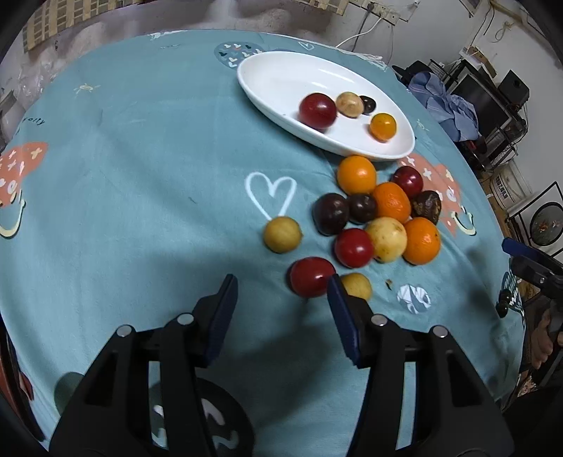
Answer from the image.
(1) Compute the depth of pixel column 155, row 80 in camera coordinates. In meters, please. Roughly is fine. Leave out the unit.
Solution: 0.21
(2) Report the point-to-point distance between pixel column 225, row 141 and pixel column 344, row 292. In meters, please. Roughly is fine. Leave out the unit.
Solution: 0.17
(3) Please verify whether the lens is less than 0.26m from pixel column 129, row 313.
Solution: Yes
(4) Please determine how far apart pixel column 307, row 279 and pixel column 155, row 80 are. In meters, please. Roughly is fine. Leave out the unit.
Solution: 0.30
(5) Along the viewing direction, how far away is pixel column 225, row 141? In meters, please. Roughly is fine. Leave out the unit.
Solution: 0.19
